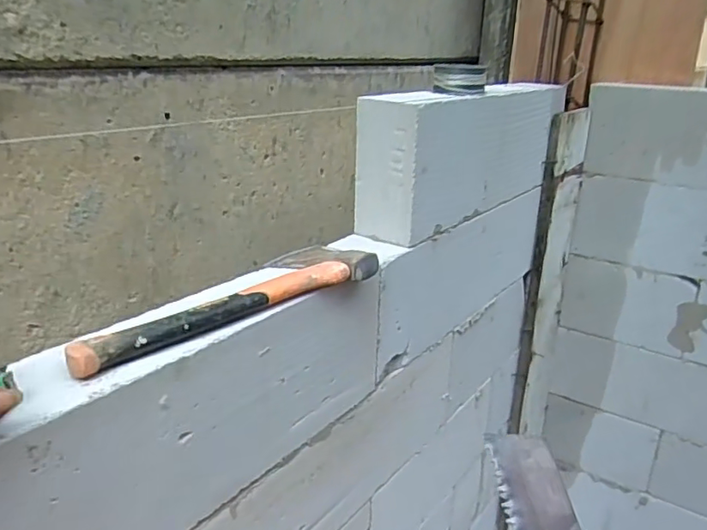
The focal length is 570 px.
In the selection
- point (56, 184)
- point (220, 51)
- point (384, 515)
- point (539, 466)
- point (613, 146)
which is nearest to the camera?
point (539, 466)

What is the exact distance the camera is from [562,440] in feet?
5.241

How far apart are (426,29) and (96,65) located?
720 millimetres

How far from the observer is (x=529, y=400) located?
1452 mm

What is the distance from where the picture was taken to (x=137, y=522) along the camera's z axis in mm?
542

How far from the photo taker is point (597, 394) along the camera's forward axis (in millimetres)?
1497

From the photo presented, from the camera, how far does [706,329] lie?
1.281 meters

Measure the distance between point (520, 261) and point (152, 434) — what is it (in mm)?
884

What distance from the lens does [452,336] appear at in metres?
1.017

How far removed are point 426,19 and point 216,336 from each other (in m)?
0.886

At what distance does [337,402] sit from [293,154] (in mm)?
441

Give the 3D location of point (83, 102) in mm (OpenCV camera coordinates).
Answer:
(-311, -188, 682)

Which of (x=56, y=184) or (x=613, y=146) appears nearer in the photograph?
(x=56, y=184)

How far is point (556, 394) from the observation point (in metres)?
1.539

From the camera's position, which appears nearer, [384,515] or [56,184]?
[56,184]

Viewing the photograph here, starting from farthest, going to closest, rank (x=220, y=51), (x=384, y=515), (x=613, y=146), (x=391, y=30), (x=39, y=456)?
(x=613, y=146), (x=391, y=30), (x=384, y=515), (x=220, y=51), (x=39, y=456)

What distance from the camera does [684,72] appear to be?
119.6cm

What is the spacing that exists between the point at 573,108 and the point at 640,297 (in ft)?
1.600

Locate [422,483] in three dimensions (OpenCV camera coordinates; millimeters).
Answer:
(129, 408, 1066)

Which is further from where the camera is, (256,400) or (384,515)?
(384,515)

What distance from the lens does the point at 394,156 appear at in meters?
0.777

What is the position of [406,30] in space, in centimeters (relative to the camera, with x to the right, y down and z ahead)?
(10.5, -46.5, 113.4)

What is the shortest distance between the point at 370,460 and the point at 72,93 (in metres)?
0.636
